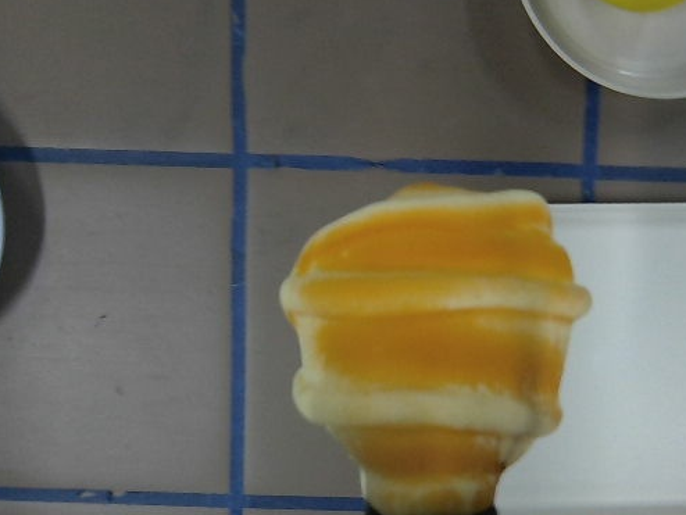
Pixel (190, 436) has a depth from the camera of 18.1 inches.
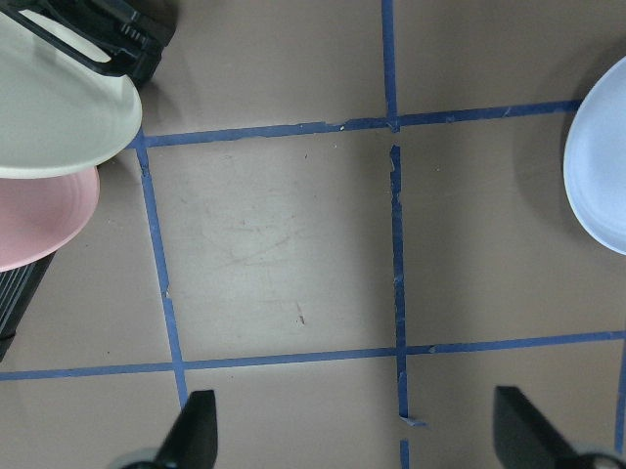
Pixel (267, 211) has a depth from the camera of 17.5 inches.
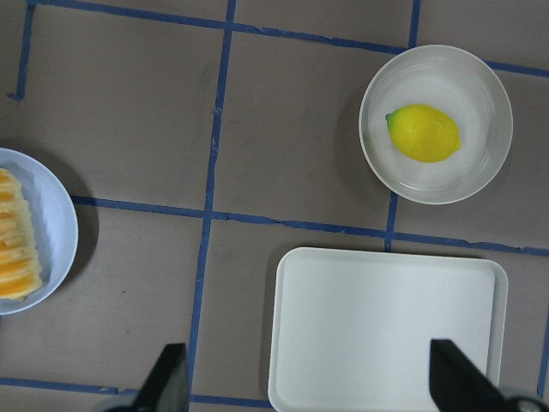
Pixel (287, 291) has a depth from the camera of 20.3 inches.
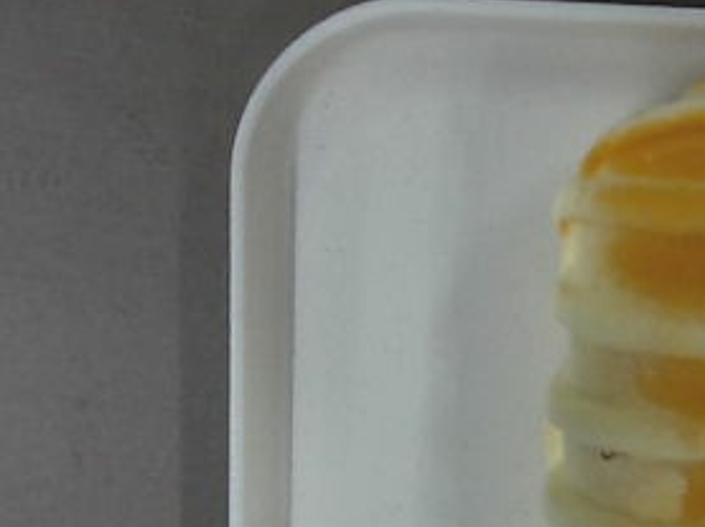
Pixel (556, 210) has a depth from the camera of 8.1 inches.
